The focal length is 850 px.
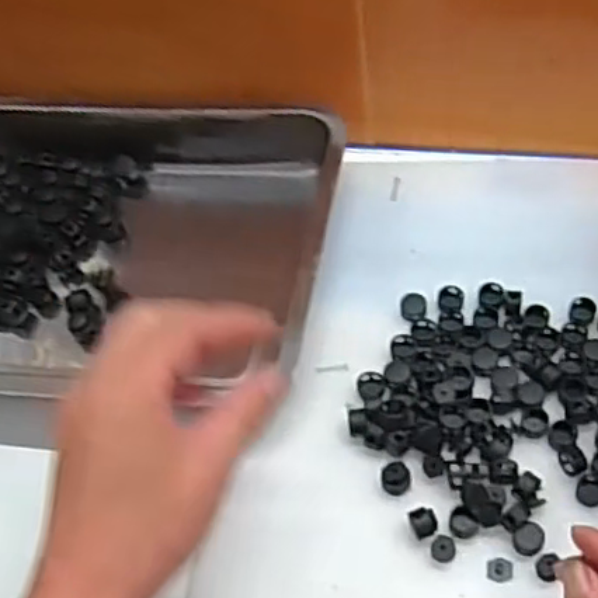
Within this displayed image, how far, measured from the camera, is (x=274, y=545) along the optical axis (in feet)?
1.51

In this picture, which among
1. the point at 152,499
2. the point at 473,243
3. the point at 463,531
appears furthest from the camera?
the point at 473,243

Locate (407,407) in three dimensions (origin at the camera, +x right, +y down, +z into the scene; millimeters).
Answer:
(63, 63, 483)

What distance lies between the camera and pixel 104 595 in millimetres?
323

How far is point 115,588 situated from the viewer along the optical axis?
1.067ft

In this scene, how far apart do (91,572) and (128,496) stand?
30 mm

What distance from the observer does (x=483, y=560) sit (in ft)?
1.44

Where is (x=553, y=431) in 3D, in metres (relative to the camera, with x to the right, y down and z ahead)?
(0.147, 0.076, 0.473)

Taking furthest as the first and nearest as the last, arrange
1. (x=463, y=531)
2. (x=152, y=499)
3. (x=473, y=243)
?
(x=473, y=243) > (x=463, y=531) > (x=152, y=499)

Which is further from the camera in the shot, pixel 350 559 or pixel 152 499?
pixel 350 559

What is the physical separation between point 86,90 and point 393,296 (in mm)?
313

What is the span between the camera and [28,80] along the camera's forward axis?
0.69 meters

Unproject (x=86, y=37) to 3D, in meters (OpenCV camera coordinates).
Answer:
(-0.157, -0.195, 0.678)

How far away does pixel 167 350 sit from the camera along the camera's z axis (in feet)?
1.17

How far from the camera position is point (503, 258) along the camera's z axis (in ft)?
1.82

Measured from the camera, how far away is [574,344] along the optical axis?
1.655 ft

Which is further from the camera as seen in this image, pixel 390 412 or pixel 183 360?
pixel 390 412

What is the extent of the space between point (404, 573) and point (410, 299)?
0.18m

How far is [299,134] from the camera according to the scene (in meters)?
0.64

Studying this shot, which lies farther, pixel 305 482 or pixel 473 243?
pixel 473 243

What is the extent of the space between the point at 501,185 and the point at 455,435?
0.21 meters

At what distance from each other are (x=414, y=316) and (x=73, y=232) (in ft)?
0.82

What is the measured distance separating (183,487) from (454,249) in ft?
0.96
